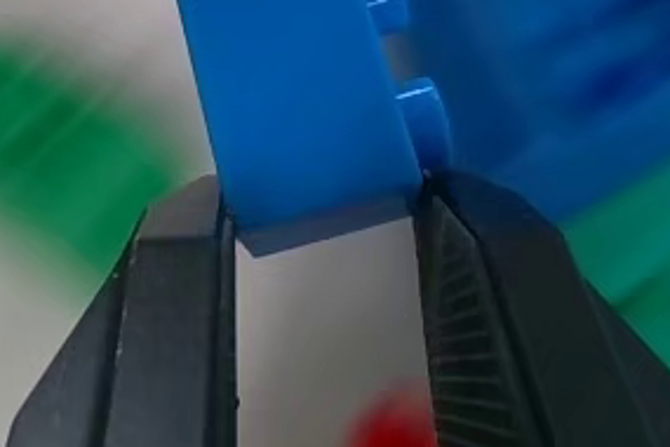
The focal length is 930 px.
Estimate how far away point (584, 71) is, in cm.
21.0
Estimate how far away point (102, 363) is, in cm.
6.8
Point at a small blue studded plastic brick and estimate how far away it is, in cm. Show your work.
Position in the image: (325, 144)
Edges: (204, 107), (385, 57)
Apparent size = √((385 − 204)² + (107 − 57)²) = 188 px
Actual size ≈ 2.0 cm
Distance from the camera = focal length × actual size ÷ apparent size = 930 × 2.0 ÷ 188 = 9.9 cm
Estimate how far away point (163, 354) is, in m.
0.067
